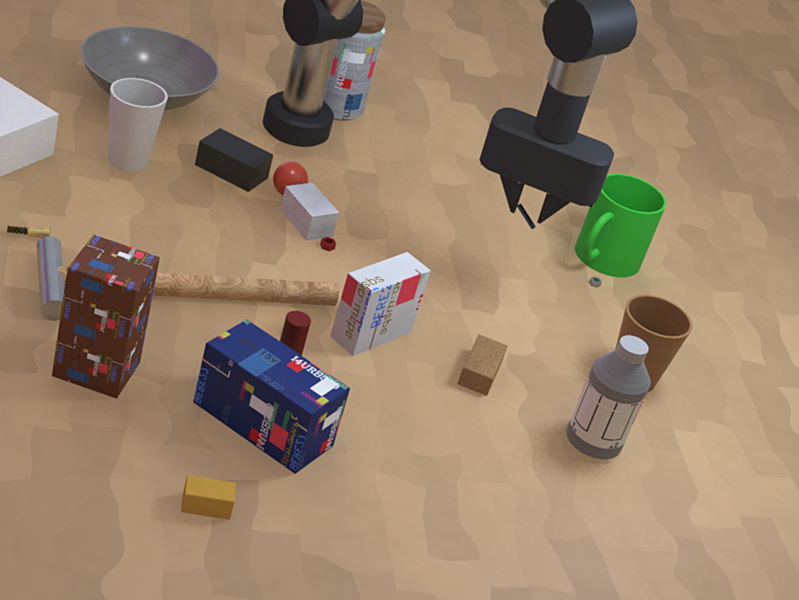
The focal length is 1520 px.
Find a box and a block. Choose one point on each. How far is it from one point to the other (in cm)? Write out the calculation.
Box: pixel (379, 303), depth: about 158.9 cm
Block: pixel (309, 211), depth: about 175.5 cm
Difference in the image plane: about 13.6 cm
Depth difference = 175.5 - 158.9 = 16.6 cm
Straight-line distance = sqrt(difference in the image plane^2 + depth difference^2) = sqrt(13.6^2 + 16.6^2) = 21.5 cm
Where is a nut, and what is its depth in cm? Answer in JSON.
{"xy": [328, 243], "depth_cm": 175.8}
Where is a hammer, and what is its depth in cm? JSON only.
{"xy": [183, 285], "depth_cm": 160.6}
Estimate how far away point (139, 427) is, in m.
1.45
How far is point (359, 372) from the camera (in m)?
1.59
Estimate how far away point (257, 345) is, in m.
1.46
